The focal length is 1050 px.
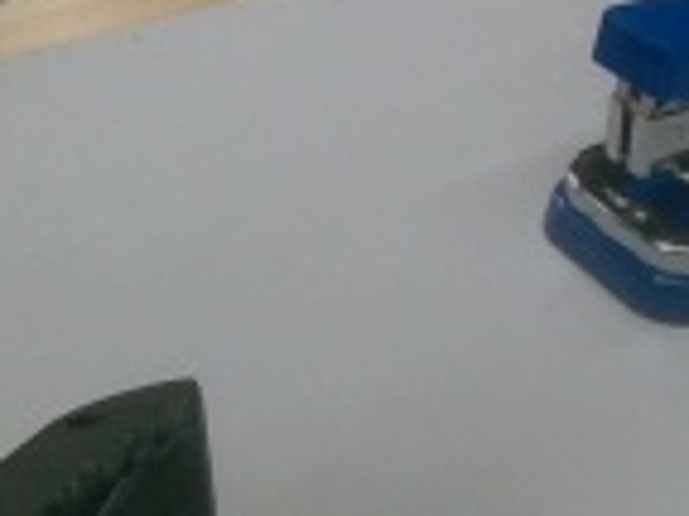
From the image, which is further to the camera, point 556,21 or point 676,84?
point 556,21

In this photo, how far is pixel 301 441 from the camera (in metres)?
0.21

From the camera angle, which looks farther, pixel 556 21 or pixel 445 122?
pixel 556 21

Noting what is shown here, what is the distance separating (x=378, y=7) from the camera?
0.37 metres

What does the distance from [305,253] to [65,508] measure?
18.5cm

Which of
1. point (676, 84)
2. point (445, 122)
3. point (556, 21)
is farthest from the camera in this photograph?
point (556, 21)

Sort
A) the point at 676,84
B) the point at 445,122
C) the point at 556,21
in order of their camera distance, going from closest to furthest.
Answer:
the point at 676,84 → the point at 445,122 → the point at 556,21

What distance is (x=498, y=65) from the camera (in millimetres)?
331

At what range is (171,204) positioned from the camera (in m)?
0.28

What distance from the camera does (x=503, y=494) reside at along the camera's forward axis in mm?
191

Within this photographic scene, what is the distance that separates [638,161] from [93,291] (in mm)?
126

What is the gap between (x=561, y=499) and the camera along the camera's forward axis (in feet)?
0.61

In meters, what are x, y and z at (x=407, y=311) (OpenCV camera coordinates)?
(0.015, 0.012, 0.237)

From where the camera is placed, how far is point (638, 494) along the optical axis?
0.19 metres

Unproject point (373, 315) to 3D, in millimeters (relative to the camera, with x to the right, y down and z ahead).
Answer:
(7, 13, 237)

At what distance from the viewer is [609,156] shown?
0.811 ft

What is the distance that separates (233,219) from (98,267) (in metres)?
0.03

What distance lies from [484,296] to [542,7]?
16.1 cm

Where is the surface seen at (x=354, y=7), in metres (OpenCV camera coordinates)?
(0.006, -0.084, 0.372)

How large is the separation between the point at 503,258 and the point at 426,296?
2.3cm

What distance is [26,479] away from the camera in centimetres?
7.9

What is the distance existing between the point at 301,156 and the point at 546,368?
0.354ft
